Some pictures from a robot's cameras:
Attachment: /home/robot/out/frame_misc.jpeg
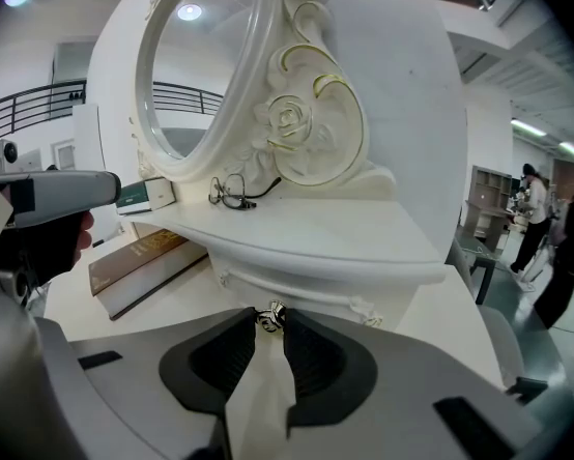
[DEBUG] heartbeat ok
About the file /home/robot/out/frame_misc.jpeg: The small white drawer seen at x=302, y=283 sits 0.104 m from the camera.
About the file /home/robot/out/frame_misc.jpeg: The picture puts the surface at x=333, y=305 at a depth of 0.101 m.
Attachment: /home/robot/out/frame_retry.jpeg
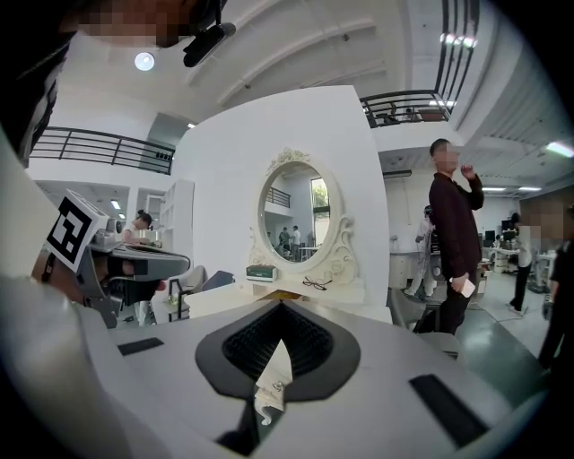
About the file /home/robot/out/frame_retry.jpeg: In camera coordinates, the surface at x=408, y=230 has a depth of 2.330 m.
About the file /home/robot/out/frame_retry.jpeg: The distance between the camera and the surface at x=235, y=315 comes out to 0.078 m.
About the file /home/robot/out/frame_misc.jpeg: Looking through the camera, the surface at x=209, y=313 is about 0.152 m away.
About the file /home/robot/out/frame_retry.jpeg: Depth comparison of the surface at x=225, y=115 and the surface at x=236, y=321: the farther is the surface at x=225, y=115.
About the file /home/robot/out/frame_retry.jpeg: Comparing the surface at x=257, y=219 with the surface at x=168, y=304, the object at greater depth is the surface at x=168, y=304.
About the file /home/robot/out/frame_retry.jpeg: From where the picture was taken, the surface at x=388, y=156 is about 1.761 m away.
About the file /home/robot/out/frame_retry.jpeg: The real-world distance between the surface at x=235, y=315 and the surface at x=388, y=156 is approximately 2.775 m.
